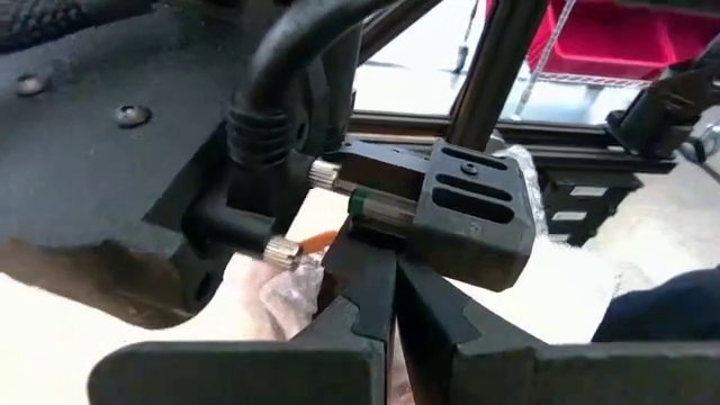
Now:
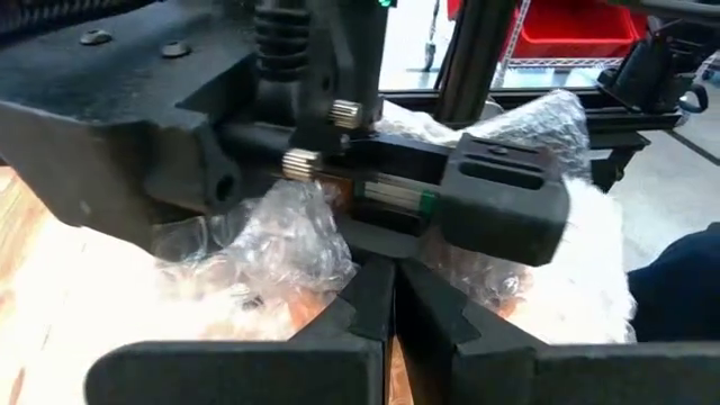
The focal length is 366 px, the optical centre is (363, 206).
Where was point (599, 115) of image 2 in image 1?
[597, 155]
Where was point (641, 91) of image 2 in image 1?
[642, 137]
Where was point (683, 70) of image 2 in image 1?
[681, 123]
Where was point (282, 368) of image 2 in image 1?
on the gripper
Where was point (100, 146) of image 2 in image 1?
moved
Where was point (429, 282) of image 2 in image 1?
on the gripper
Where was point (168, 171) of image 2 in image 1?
moved
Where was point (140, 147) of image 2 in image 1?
moved
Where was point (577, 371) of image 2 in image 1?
on the gripper
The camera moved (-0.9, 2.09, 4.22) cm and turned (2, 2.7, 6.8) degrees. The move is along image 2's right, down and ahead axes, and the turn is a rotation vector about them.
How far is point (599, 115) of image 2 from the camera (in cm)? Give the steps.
Same point in image 1: (597, 155)
Lens distortion: small
Without the rotation = (597, 155) rotated by (-2, -2.7, -6.8) degrees = (566, 144)
Parallax in x = 566 - 599 = -33 px
Pixels from centre = 566 - 363 = 203 px
Depth = (focal length * move right - pixels from centre * move ahead) / parallax = (366 * (-0.9) - 203 * 4.22) / (-33) = (-329.4 - 856.66) / (-33) = -1186.06 / (-33) = 35.9 cm
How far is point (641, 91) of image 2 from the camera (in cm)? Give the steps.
Same point in image 1: (642, 137)
Lens distortion: small
Without the rotation = (642, 137) rotated by (-2, -2.7, -6.8) degrees = (605, 122)
Parallax in x = 605 - 641 = -36 px
Pixels from centre = 605 - 363 = 242 px
Depth = (focal length * move right - pixels from centre * move ahead) / parallax = (366 * (-0.9) - 242 * 4.22) / (-36) = (-329.4 - 1021.24) / (-36) = -1350.64 / (-36) = 37.5 cm
